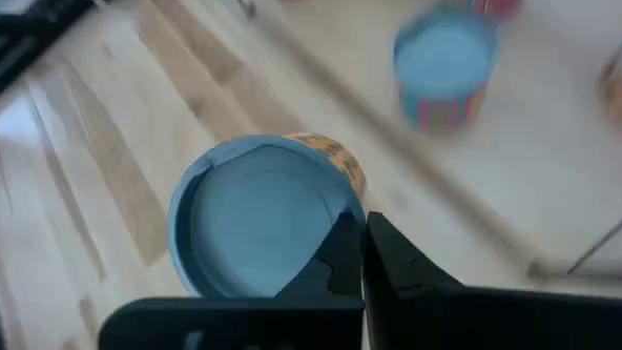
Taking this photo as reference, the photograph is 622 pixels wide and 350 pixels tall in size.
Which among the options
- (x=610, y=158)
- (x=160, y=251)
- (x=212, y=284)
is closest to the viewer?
(x=212, y=284)

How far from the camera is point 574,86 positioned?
0.24 metres

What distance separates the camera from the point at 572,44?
0.25 m

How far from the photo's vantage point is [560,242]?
8.34 inches

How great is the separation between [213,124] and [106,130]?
16.3cm

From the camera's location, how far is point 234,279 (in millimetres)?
120

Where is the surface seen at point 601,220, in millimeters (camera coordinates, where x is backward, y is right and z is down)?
(-209, 184, 29)

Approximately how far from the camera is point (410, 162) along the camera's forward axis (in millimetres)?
305

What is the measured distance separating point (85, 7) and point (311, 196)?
2.046 ft

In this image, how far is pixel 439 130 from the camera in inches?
10.06

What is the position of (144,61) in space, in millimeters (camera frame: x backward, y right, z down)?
(-463, -225, -154)

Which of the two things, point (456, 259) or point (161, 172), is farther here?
point (161, 172)

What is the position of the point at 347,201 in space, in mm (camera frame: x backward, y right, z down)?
(-105, 11, 8)

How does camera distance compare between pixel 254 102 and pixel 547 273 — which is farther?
pixel 254 102

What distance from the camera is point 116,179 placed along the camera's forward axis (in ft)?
1.35

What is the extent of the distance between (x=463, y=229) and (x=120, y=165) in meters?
0.39

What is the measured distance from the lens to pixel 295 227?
0.11m

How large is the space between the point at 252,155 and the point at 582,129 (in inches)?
9.34

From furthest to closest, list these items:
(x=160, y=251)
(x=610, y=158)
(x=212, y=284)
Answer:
(x=160, y=251) → (x=610, y=158) → (x=212, y=284)

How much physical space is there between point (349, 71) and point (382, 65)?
30 millimetres

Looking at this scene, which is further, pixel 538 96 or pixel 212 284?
pixel 538 96

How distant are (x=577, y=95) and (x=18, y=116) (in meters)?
0.69

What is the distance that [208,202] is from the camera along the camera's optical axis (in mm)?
119
